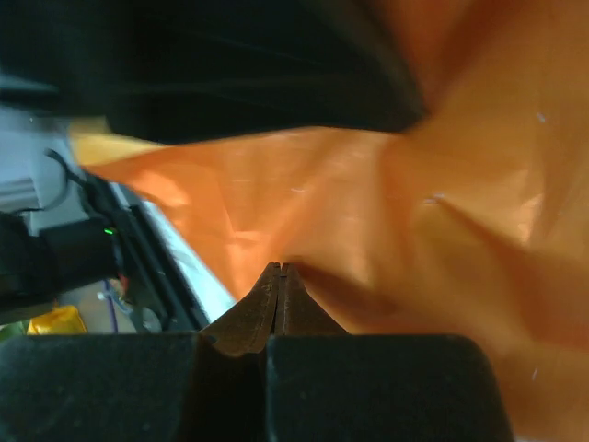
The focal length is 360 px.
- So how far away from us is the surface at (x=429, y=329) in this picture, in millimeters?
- 125 mm.
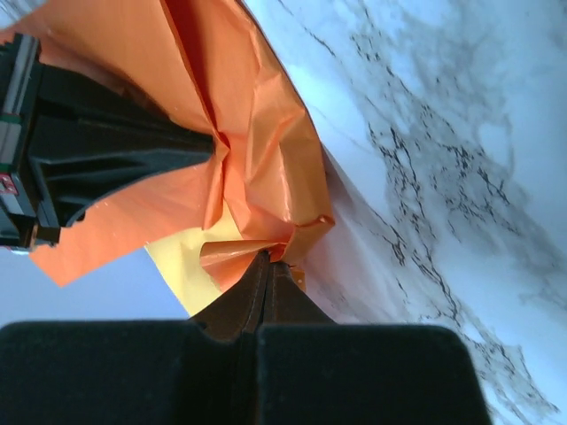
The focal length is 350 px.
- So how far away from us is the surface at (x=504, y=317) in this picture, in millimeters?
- 137 mm.
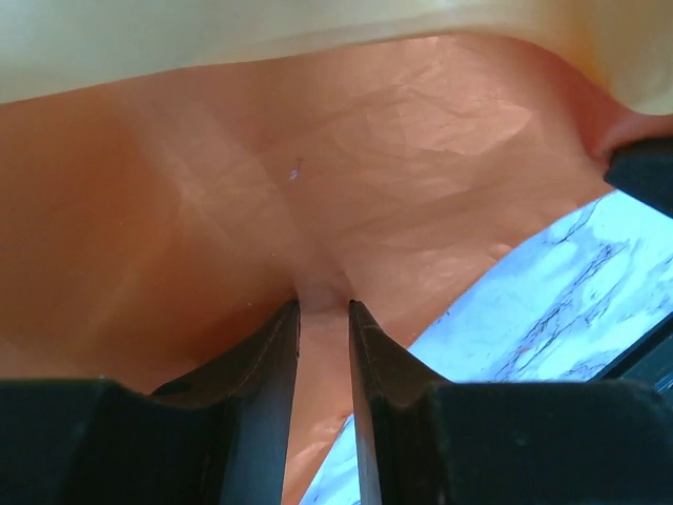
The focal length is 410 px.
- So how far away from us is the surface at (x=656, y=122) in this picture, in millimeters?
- 96 mm.
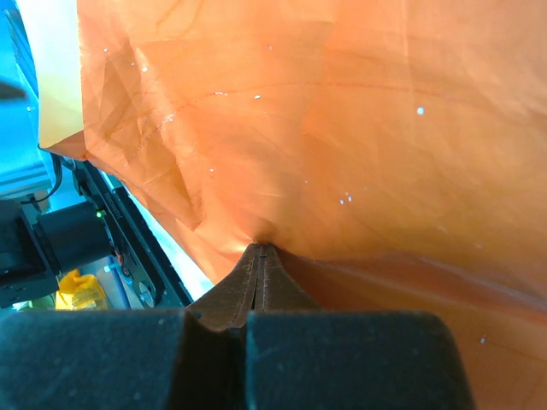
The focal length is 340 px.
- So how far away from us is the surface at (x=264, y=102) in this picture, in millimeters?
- 119 mm.
